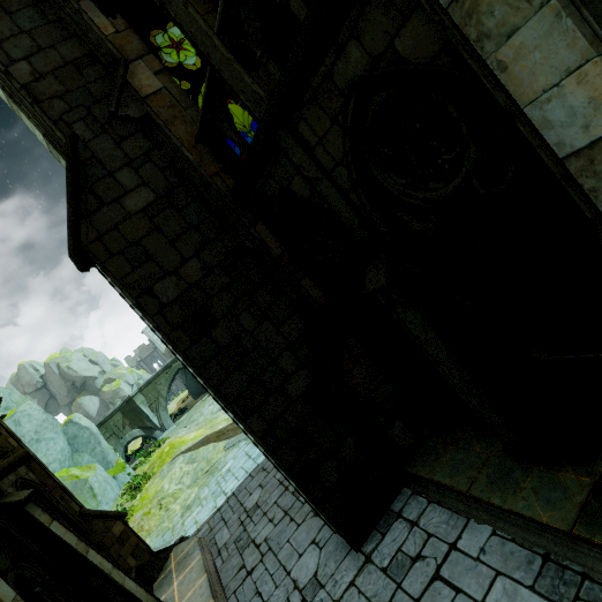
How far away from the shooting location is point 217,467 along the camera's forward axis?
1626cm

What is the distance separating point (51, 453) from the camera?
20.0m

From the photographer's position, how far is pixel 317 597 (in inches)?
268

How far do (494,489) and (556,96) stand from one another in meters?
5.58

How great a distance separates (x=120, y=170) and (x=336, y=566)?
855 centimetres

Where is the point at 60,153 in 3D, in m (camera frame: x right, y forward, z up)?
(-4.46, 6.46, 2.70)

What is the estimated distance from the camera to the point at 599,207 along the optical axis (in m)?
2.82

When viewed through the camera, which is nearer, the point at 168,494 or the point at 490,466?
the point at 490,466

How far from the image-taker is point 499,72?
8.73 ft

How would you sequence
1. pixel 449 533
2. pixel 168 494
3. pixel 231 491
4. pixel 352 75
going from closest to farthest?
pixel 352 75 < pixel 449 533 < pixel 231 491 < pixel 168 494

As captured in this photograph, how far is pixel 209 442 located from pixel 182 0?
1896 cm

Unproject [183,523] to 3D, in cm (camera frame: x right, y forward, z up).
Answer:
(-454, 1375, -847)

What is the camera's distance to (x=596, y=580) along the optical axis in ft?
14.7

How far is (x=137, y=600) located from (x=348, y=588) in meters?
5.15

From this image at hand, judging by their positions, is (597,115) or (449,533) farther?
(449,533)

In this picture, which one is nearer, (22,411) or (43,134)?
(43,134)

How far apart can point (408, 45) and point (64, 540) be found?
1080 centimetres

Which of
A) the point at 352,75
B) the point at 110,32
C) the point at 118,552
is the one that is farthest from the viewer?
the point at 118,552

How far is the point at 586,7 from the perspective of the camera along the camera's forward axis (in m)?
2.27

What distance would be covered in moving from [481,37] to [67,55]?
7538 mm

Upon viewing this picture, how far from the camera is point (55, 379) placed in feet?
191

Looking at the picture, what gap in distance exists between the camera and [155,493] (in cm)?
1764

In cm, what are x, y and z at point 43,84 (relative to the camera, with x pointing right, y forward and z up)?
(-474, 640, 395)
